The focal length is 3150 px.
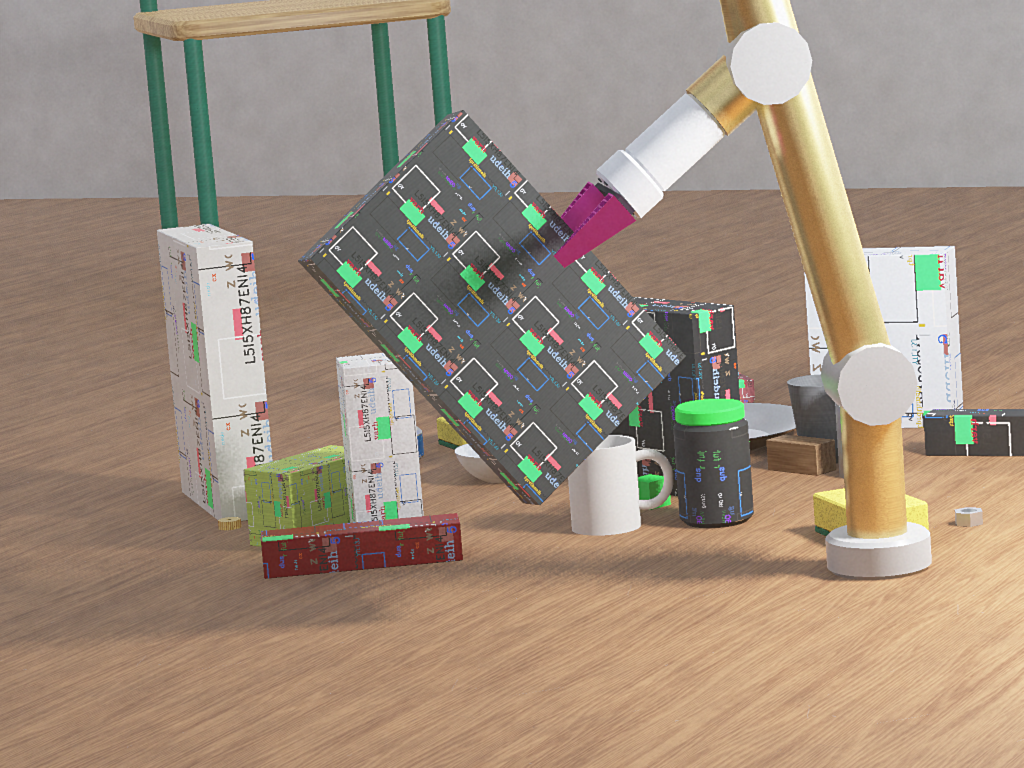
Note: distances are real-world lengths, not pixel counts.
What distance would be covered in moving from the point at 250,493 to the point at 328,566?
0.576 ft

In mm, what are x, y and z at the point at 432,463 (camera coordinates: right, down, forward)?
(-91, 91, 3613)

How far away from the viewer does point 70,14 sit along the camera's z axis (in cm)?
666.6

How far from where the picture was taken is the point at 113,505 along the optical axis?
351.7 centimetres

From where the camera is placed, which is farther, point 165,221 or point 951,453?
point 165,221

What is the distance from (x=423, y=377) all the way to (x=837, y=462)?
75.3cm

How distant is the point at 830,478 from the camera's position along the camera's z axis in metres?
3.367

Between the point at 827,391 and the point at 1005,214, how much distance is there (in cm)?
247.2

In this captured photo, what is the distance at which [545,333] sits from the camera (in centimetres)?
286.6

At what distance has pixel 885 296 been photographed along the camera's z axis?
140.97 inches

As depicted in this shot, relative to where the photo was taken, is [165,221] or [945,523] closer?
[945,523]

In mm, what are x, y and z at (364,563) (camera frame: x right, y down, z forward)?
(-146, 177, 3113)

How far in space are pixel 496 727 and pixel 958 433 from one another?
1045 mm

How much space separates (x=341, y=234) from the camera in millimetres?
2811

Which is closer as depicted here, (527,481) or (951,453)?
(527,481)

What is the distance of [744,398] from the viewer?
147.88 inches

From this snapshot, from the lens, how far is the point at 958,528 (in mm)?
3093

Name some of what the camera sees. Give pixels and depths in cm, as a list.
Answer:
- box (361, 545): 310.9 cm
